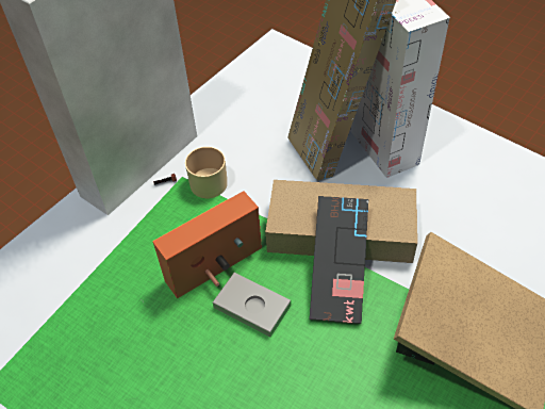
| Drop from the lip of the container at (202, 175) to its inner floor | 3.2 cm |
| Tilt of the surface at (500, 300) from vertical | 66° |
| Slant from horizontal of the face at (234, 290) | 0° |
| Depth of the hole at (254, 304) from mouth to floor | 0.5 cm |
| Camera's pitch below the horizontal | 52° |
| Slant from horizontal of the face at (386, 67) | 90° |
